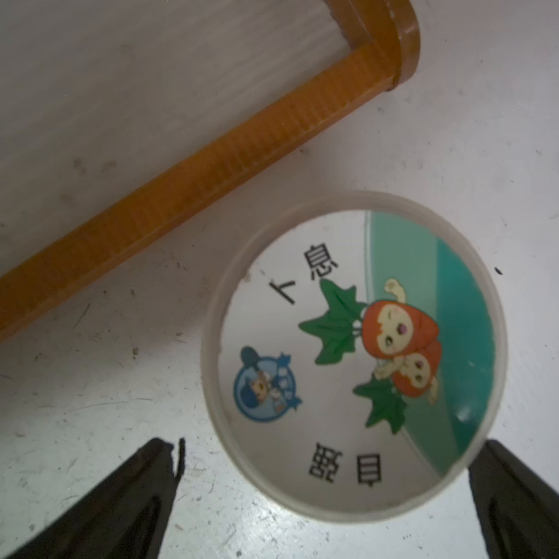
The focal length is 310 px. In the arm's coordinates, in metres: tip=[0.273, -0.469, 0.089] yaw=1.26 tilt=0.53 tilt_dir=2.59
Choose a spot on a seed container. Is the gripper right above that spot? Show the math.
Seed container: pixel (353, 357)
Spot straight below the gripper: (325, 455)
Offset right in the picture: about 0.005 m
Offset up in the picture: about 0.030 m
Picture right, in the arm's axes = (cos(yaw), sin(yaw)) = (cos(1.26), sin(1.26)) = (0.306, 0.952)
Picture up, in the arm's axes = (-sin(yaw), cos(yaw)) = (-0.952, 0.306)
Move = offset right * picture right + offset up * picture up = 0.005 * (0.306, 0.952) + 0.030 * (-0.952, 0.306) = (-0.027, 0.014) m
Goal = tip + move = (0.273, -0.469) + (-0.027, 0.014) = (0.246, -0.455) m
Distance to move = sqrt((-0.027)^2 + 0.014^2) = 0.030 m
Lined up (within 0.02 m)? 0.030 >= 0.02, so no
